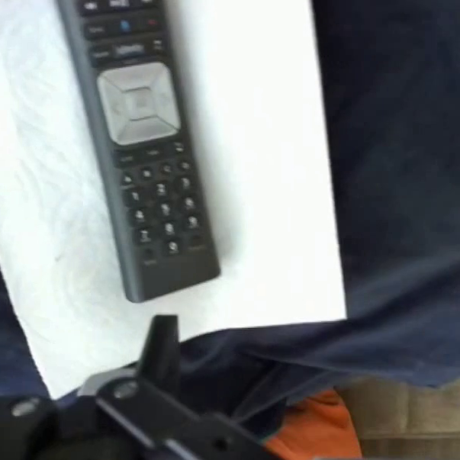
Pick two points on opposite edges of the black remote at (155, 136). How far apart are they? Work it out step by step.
Actual span: about 4.4 cm
Opposite edges: (96, 151), (188, 129)
Span in pixels = sqrt((188 - 96)^2 + (151 - 129)^2) = 95 px
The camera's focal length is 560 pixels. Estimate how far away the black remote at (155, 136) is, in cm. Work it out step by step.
Distance = focal length * actual span / span in pixels = 560 * 4.4 / 95 = 25.9 cm
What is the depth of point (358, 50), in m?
0.289
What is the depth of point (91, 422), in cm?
11.3
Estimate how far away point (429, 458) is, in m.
0.788
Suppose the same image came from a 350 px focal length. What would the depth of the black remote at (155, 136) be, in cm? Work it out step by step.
Distance = focal length * actual span / span in pixels = 350 * 4.4 / 95 = 16.2 cm
